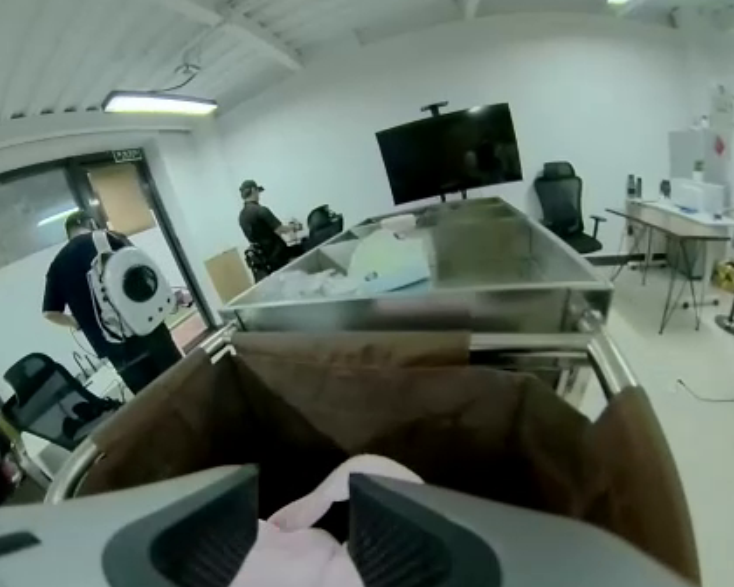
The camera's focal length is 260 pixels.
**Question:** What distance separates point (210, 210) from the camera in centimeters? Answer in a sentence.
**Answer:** The distance between the lens and point (210, 210) is 301.6 cm.

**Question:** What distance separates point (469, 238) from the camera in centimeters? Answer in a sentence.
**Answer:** The distance between the lens and point (469, 238) is 56.4 cm.

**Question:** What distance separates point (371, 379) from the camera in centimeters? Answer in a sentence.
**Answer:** The distance between the lens and point (371, 379) is 25.0 cm.

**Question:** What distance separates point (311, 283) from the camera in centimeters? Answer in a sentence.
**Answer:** The distance between the lens and point (311, 283) is 42.1 cm.

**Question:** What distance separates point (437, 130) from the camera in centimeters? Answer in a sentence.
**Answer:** The distance between the lens and point (437, 130) is 225.5 cm.

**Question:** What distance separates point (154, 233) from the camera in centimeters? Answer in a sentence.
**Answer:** The distance between the lens and point (154, 233) is 251.5 cm.

